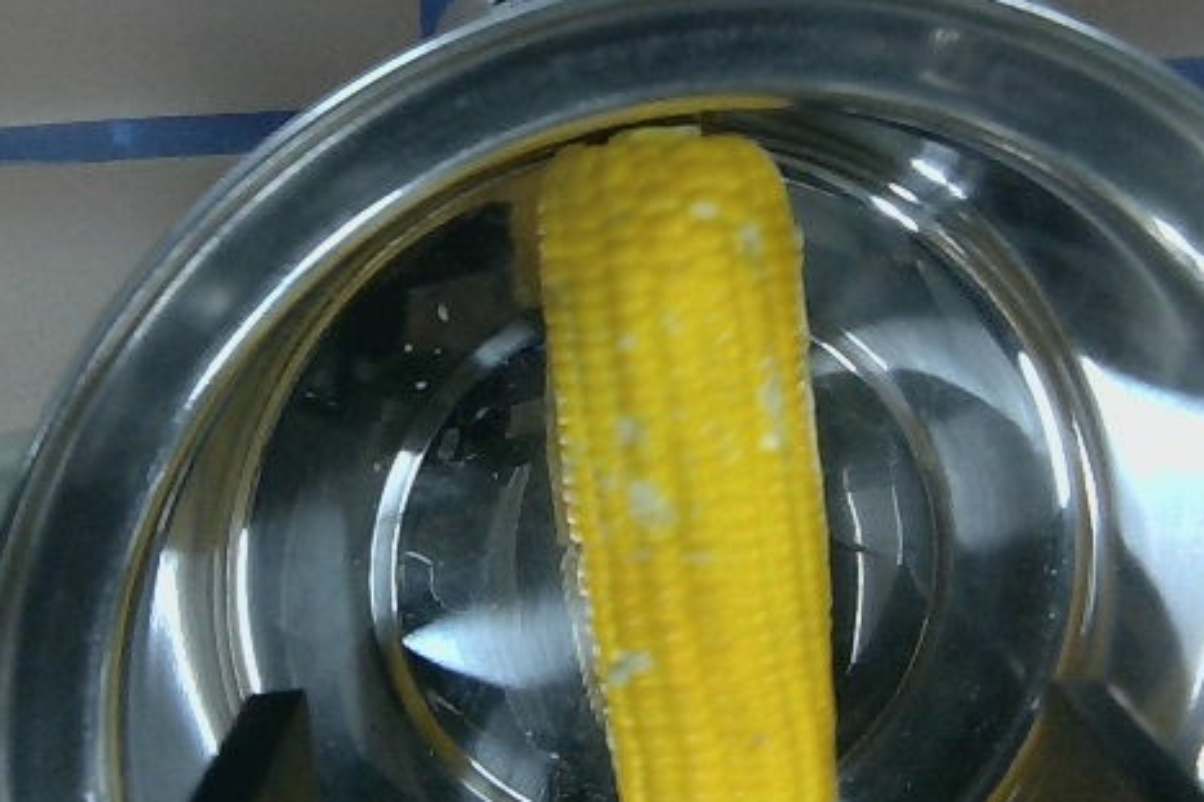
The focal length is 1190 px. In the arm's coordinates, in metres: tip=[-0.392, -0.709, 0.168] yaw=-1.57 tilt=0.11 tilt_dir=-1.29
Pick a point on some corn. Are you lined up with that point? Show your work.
Corn: at (689, 498)
Where the gripper would land: (601, 562)
Offset right in the image ~ 0.016 m
Offset up in the image ~ 0.013 m
Image right, in the arm's axes = (cos(yaw), sin(yaw)) = (cos(-1.57), sin(-1.57)) = (0.001, -1.000)
Image up, in the arm's axes = (-sin(yaw), cos(yaw)) = (1.000, 0.001)
Move = offset right * image right + offset up * image up = 0.016 * (0.001, -1.000) + 0.013 * (1.000, 0.001) = (0.013, -0.016) m
New position = tip + move = (-0.392, -0.709) + (0.013, -0.016) = (-0.379, -0.725) m
Distance to move = sqrt(0.013**2 + (-0.016)**2) = 0.021 m
Lined up (within 0.02 m)? 0.021 >= 0.02, so no
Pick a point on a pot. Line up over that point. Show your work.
Pot: at (1200, 300)
Where the gripper would land: (601, 562)
Offset right in the image ~ 0.108 m
Offset up in the image ~ 0.049 m
Image right, in the arm's axes = (cos(yaw), sin(yaw)) = (cos(-1.57), sin(-1.57)) = (0.001, -1.000)
Image up, in the arm's axes = (-sin(yaw), cos(yaw)) = (1.000, 0.001)
Move = offset right * image right + offset up * image up = 0.108 * (0.001, -1.000) + 0.049 * (1.000, 0.001) = (0.049, -0.108) m
New position = tip + move = (-0.392, -0.709) + (0.049, -0.108) = (-0.343, -0.817) m
Distance to move = sqrt(0.049**2 + (-0.108)**2) = 0.119 m
Lined up before the move (within 0.02 m)? 0.119 >= 0.02, so no
